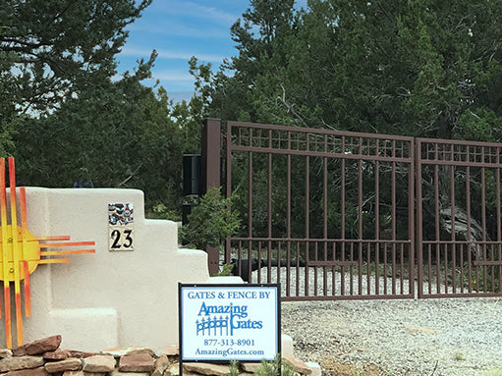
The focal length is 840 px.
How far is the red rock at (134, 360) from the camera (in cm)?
663.7
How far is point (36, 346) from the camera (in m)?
6.652
